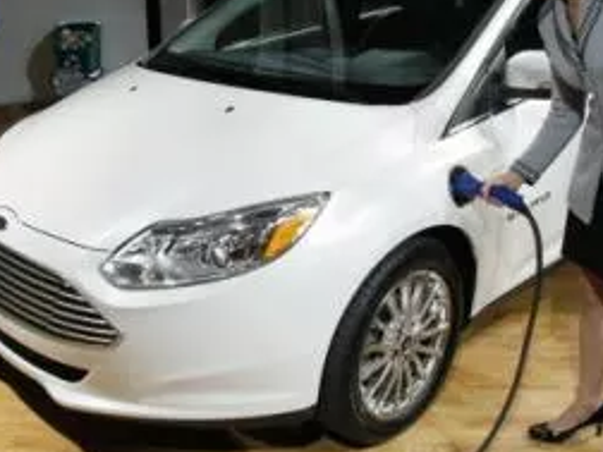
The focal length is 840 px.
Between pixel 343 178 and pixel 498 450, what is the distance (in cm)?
92

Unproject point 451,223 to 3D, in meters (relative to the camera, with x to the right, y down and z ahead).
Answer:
(0.39, -0.01, 2.34)

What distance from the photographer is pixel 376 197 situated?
84.1 inches

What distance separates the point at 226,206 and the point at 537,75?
951mm

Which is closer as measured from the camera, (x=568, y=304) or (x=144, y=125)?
(x=144, y=125)

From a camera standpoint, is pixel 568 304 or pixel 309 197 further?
pixel 568 304

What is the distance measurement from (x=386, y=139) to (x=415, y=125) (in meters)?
0.11

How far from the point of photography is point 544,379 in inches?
111

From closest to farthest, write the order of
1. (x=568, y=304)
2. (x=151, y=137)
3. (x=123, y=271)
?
1. (x=123, y=271)
2. (x=151, y=137)
3. (x=568, y=304)

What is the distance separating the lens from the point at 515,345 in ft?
9.87

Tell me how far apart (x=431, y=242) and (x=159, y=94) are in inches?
37.2

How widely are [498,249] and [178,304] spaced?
110cm

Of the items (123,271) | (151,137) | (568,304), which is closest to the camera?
(123,271)

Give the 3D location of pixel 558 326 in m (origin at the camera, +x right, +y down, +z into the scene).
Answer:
(0.89, 0.35, 3.17)

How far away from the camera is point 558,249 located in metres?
2.92

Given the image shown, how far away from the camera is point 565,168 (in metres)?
2.78

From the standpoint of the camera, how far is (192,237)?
1.98m

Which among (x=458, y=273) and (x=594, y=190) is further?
(x=458, y=273)

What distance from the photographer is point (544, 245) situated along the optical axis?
9.29ft

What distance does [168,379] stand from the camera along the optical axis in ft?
6.60

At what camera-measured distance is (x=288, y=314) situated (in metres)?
2.02

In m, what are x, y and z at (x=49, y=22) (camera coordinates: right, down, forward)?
(-1.72, -1.39, 5.48)

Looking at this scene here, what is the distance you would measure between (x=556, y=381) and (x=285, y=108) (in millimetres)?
1240
